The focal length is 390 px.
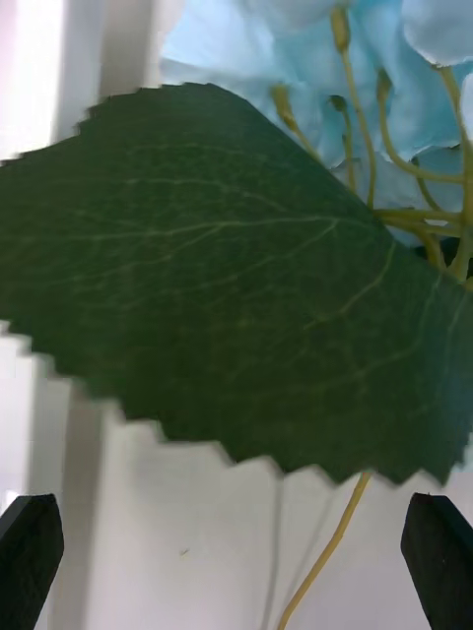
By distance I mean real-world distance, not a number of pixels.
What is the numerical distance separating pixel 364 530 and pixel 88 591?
13.3 cm

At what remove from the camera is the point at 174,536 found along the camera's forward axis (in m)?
0.176

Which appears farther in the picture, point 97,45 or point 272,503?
point 272,503

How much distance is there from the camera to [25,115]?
13.1 centimetres

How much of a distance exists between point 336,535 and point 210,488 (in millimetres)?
66

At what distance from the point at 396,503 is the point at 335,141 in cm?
16.4

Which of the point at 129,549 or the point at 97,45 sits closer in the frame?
the point at 97,45

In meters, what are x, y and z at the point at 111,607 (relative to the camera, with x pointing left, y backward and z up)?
(0.058, -0.181, -0.139)

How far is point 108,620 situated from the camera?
0.598 ft

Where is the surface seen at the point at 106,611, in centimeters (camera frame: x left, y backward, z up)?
(6.0, -18.1, -14.1)

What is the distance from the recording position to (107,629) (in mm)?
183

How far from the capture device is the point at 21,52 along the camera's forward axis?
12.7 centimetres

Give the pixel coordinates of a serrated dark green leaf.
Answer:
(227, 277)

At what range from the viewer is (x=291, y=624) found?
192 mm

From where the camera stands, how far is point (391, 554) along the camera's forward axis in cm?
18.8

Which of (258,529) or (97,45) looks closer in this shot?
(97,45)

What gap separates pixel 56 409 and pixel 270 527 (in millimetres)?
110

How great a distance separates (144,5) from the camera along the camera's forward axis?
0.430 feet
